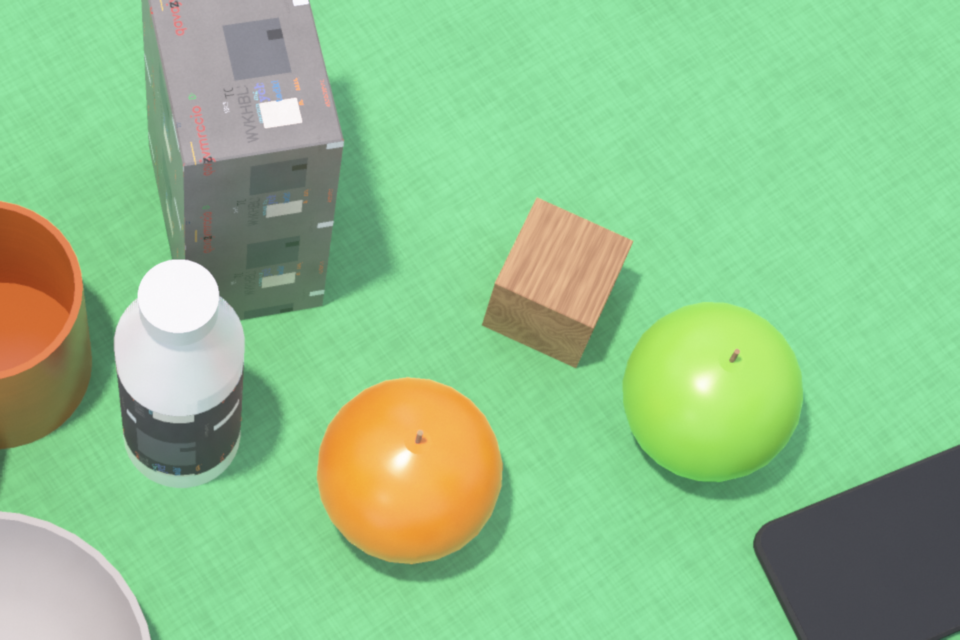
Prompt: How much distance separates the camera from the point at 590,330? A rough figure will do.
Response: The point at 590,330 has a depth from the camera of 903 millimeters.

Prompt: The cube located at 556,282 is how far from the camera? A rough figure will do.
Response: In camera coordinates, the cube located at 556,282 has a depth of 906 millimeters.

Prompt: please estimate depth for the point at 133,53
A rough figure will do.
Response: From the lens, the point at 133,53 is about 980 millimeters away.

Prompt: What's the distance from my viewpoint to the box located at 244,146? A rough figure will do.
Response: From the look of it, the box located at 244,146 is 788 millimeters from the camera.

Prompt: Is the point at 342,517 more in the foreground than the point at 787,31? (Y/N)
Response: Y

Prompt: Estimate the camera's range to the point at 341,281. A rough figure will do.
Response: The z-distance from the camera to the point at 341,281 is 946 millimeters.

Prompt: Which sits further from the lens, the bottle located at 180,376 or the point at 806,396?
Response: Comparing the bottle located at 180,376 and the point at 806,396, the more distant object is the point at 806,396.

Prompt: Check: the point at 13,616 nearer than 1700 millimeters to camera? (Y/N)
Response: Y

